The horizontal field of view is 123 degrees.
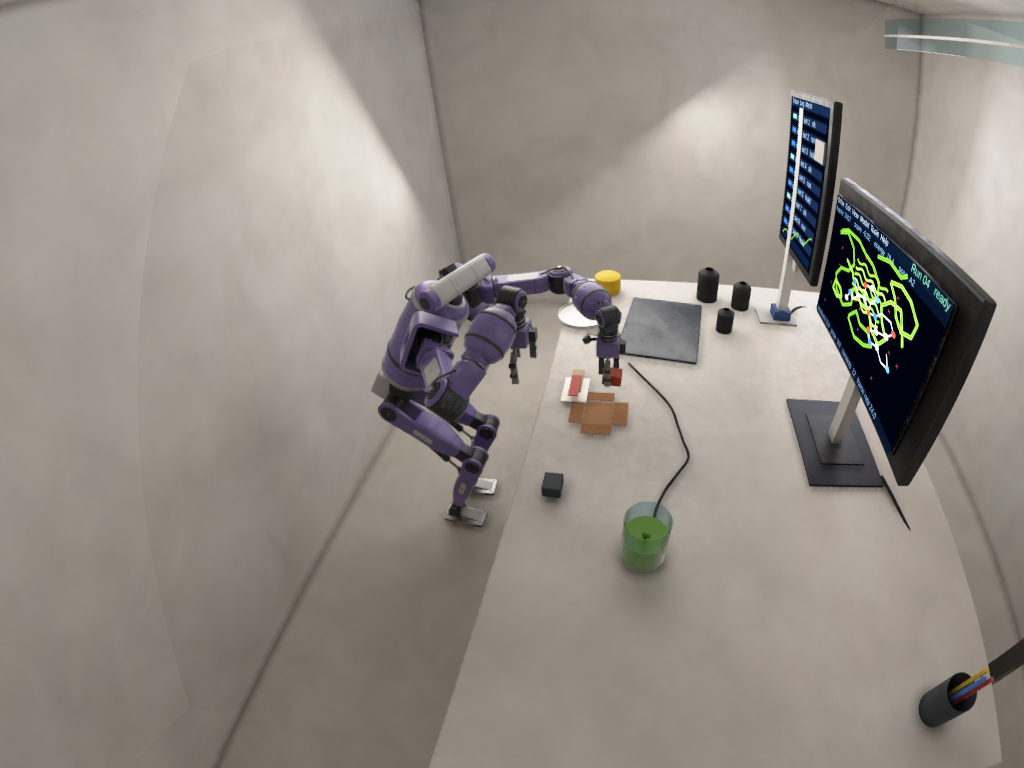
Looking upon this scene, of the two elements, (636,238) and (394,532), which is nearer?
(394,532)

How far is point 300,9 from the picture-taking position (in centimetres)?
158.7

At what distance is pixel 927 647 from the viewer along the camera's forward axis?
80.7cm

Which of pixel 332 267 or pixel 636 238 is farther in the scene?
pixel 636 238

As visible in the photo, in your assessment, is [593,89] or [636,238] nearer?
[593,89]

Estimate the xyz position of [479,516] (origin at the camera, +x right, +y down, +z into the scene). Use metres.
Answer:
(-0.161, 0.656, 2.296)

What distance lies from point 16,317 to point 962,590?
2786 mm

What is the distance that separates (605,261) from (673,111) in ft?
4.25

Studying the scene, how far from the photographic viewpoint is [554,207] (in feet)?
11.28

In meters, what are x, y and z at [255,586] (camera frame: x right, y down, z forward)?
(-1.106, 0.873, 1.723)

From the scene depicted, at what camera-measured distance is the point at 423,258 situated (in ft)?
10.56

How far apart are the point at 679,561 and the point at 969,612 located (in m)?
0.99

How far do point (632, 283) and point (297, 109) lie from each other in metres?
1.94

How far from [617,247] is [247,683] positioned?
3.65 metres

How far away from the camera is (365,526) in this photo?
7.669 ft

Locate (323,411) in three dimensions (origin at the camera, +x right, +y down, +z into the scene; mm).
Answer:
(-932, 136, 2231)

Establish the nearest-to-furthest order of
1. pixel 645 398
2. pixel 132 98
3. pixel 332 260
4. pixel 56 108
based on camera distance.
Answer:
pixel 56 108 → pixel 132 98 → pixel 645 398 → pixel 332 260

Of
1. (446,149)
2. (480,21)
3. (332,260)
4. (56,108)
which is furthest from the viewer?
(446,149)

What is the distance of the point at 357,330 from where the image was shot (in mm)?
2491

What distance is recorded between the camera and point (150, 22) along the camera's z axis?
0.92 meters

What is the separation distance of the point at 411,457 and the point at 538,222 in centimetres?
203.4

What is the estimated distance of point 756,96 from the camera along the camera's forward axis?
252.9cm

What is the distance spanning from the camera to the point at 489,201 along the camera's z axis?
11.559ft
